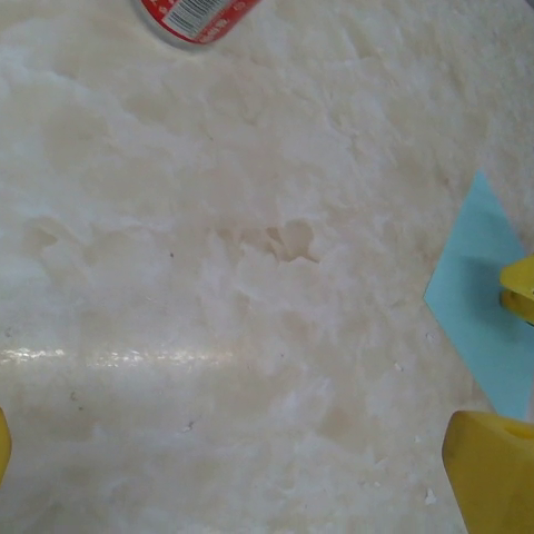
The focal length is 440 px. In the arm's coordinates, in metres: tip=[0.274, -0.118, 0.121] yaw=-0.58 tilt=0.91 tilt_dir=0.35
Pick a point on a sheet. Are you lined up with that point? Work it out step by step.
Sheet: at (475, 312)
Spot straight below the gripper: (62, 403)
Gap right in the picture ≈ 0.366 m
Gap up in the picture ≈ 0.070 m
Picture right, in the arm's axes = (cos(yaw), sin(yaw)) = (cos(-0.58), sin(-0.58)) = (0.836, -0.548)
Picture up, in the arm's axes = (-sin(yaw), cos(yaw)) = (0.548, 0.836)
Move = gap right · picture right + gap up · picture up = 0.366 · (0.836, -0.548) + 0.070 · (0.548, 0.836) = (0.344, -0.142) m
Goal = tip + move = (0.274, -0.118) + (0.344, -0.142) = (0.618, -0.260) m
Distance to move = √(0.344² + (-0.142)²) = 0.372 m
Lined up (within 0.02 m)? 0.372 ≥ 0.02, so no
